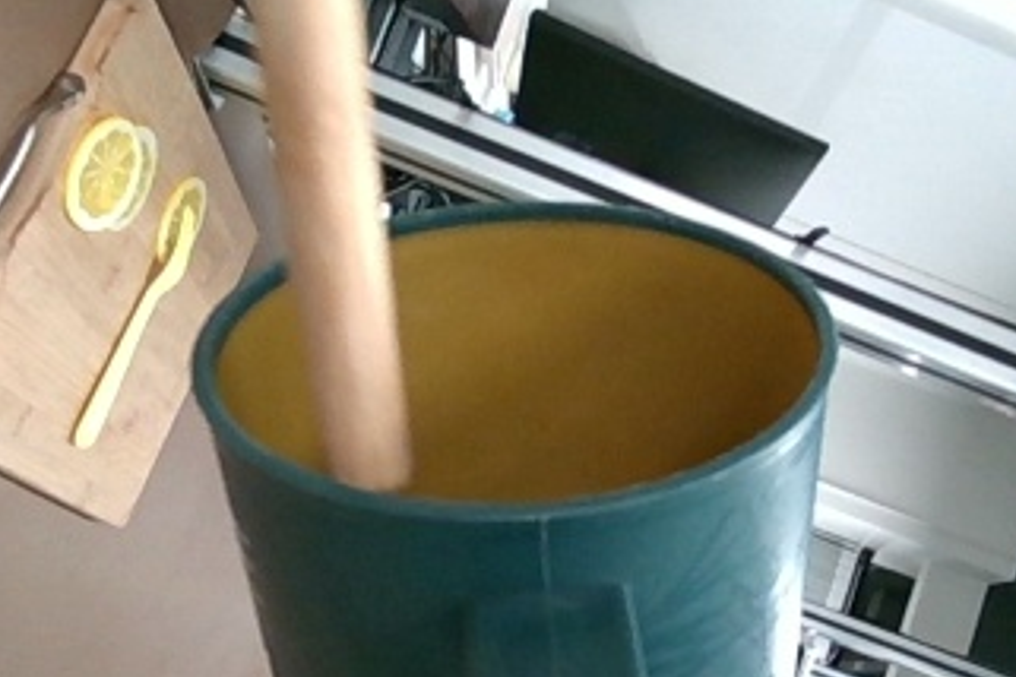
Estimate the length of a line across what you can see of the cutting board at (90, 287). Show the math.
Actual span ≈ 24.4 cm
Edges: (0, 472), (192, 80)
Apparent span = √((192 − 0)² + (472 − 80)²) = 436 px
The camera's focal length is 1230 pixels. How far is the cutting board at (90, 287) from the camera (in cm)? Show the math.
Distance = focal length × actual span / apparent span = 1230 × 24.4 / 436 = 68.8 cm
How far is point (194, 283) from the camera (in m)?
0.816
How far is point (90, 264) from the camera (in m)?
0.651
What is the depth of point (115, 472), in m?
0.802
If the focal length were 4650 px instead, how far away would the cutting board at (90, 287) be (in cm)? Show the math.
Distance = focal length × actual span / apparent span = 4650 × 24.4 / 436 = 260.2 cm
